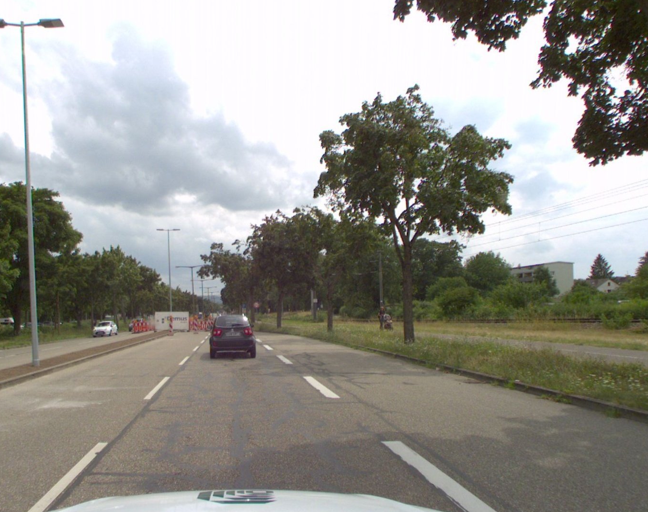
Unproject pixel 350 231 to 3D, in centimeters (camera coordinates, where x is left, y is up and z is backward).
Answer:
(-123, 134, -2792)

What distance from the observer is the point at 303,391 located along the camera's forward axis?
9107 mm

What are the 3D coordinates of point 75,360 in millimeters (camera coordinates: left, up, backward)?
(8163, -3328, -13732)

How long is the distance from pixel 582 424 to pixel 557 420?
0.28 metres

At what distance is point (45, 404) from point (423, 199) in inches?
472

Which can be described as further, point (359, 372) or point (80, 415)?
point (359, 372)

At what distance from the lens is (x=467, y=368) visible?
479 inches

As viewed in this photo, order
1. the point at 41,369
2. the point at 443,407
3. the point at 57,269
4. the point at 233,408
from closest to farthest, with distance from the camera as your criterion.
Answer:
the point at 233,408, the point at 443,407, the point at 41,369, the point at 57,269

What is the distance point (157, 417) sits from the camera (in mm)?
6377

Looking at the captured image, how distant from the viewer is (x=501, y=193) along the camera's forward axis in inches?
702

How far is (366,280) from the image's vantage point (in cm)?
7493

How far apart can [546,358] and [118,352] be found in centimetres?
1590

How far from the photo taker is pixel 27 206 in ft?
40.7

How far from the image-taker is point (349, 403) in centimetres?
796

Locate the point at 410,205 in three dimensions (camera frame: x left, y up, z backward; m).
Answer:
(-3.06, 1.83, -19.31)

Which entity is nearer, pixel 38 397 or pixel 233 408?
pixel 233 408

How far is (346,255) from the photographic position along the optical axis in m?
32.1

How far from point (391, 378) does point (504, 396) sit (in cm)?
281

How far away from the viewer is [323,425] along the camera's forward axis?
6.25 metres

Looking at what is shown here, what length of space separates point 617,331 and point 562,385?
1636 centimetres

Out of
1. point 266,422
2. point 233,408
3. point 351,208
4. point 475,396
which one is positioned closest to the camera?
point 266,422

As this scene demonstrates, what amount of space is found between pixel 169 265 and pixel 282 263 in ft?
45.4
